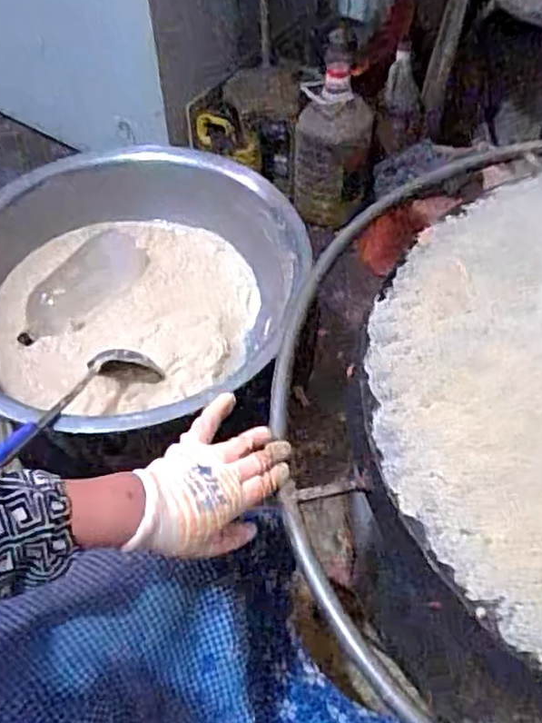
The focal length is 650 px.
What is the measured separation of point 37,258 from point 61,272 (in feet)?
0.23

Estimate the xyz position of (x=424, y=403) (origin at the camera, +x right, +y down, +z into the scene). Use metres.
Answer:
(0.142, 0.040, 0.618)

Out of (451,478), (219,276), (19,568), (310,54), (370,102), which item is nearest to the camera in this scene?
(19,568)

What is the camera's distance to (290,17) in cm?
148.3

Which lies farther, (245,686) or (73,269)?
(73,269)

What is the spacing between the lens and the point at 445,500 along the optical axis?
56.1 cm

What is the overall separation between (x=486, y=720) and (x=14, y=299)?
84.9cm

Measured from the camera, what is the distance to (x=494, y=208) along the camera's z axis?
75.6cm

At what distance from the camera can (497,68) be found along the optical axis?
1.29 metres

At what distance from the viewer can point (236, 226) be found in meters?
1.10

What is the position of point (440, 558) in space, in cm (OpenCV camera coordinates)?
(13.9, 16.1, 53.6)

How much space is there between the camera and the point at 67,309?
39.33 inches

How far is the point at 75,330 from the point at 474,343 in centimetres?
60.3

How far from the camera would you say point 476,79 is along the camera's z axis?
131.6cm

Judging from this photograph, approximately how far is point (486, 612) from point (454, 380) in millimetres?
216

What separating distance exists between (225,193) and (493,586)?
2.460 feet

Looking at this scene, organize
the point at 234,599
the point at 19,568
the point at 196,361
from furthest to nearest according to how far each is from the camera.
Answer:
the point at 196,361
the point at 234,599
the point at 19,568

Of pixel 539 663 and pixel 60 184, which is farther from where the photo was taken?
pixel 60 184

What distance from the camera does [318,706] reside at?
68.7cm

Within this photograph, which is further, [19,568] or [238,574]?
[238,574]

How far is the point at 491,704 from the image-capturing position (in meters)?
0.69

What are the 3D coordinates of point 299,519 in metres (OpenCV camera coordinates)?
(0.026, 0.145, 0.593)

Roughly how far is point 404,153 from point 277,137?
27.3 cm
